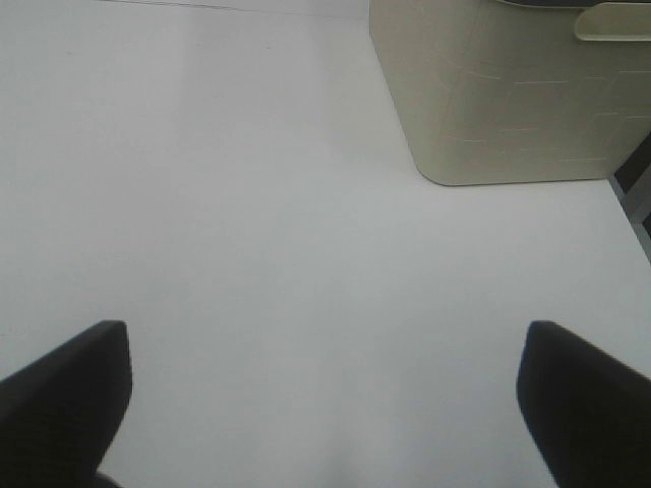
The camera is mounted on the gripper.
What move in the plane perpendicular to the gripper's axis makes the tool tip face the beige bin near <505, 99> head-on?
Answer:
right 149 mm; up 22 mm
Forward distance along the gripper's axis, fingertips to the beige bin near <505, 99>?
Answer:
~312 mm
